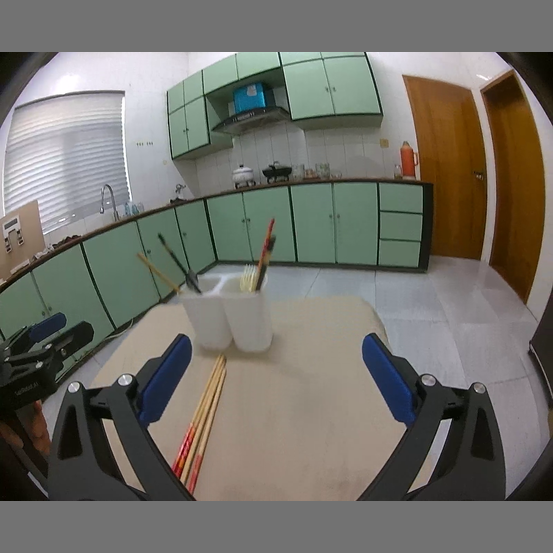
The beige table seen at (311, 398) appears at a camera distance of 0.26m.
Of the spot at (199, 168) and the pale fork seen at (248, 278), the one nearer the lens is the pale fork seen at (248, 278).
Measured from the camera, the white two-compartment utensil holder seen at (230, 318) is 0.33m away.
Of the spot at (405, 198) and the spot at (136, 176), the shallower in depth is the spot at (405, 198).
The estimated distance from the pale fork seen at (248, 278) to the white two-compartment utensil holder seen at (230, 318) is 0.08m.
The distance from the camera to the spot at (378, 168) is 1.72m.
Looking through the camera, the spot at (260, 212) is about 1.87m away.
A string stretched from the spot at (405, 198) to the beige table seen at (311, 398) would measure 1.62m.
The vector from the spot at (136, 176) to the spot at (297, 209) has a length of 1.73m.
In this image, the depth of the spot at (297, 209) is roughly 1.73m.
